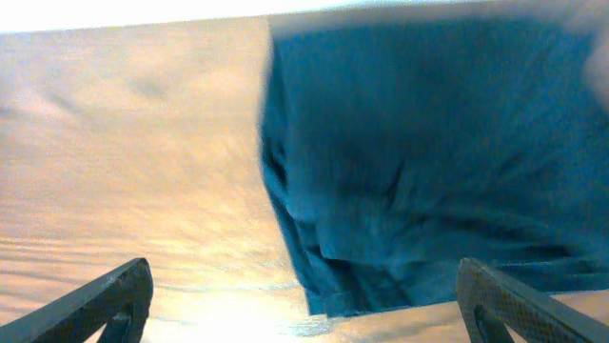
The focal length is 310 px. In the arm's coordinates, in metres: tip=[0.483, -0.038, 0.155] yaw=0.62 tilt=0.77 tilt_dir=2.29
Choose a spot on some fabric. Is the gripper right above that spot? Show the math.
Fabric: at (434, 123)
Spot straight below the gripper: (320, 280)
Error right in the image ≈ 0.092 m
Error up in the image ≈ 0.116 m
Image right, in the arm's axes = (cos(yaw), sin(yaw)) = (cos(0.62), sin(0.62)) = (0.814, 0.581)
Image up, in the arm's axes = (-sin(yaw), cos(yaw)) = (-0.581, 0.814)
Move = error right · image right + error up · image up = 0.092 · (0.814, 0.581) + 0.116 · (-0.581, 0.814) = (0.007, 0.148) m
Goal = tip + move = (0.483, -0.038) + (0.007, 0.148) = (0.490, 0.110) m
Length of the move = √(0.007² + 0.148²) = 0.148 m
Lined up (within 0.02 m)? 0.148 ≥ 0.02, so no
